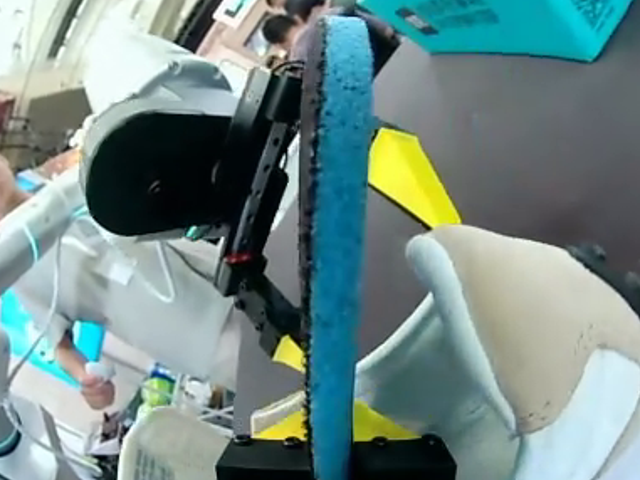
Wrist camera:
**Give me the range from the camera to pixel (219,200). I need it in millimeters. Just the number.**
182

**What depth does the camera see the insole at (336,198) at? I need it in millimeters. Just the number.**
49

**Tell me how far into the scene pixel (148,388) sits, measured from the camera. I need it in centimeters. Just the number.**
172.7

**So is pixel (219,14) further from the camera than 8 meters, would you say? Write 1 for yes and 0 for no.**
0

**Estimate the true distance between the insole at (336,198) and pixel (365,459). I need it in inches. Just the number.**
2.4

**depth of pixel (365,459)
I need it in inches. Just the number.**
2.7

